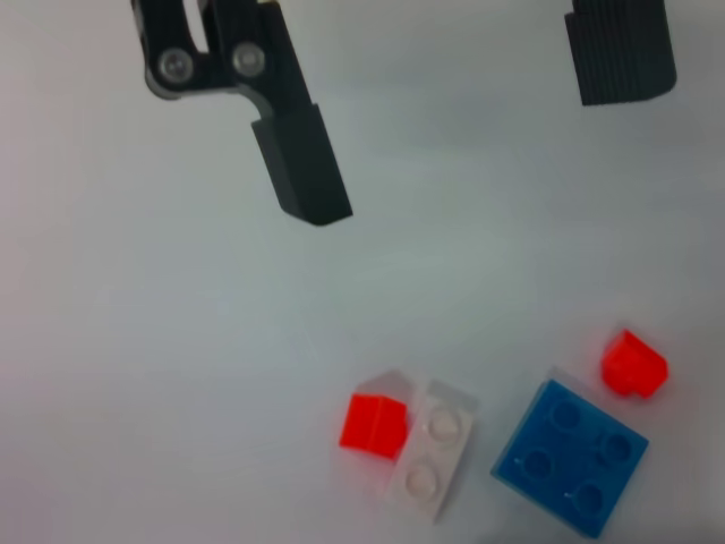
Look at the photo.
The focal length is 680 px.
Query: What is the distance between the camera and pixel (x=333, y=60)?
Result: Approx. 233 millimeters.
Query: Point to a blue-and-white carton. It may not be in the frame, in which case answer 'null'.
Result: null
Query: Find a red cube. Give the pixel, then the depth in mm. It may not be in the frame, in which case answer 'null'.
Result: (x=373, y=424), 188 millimeters
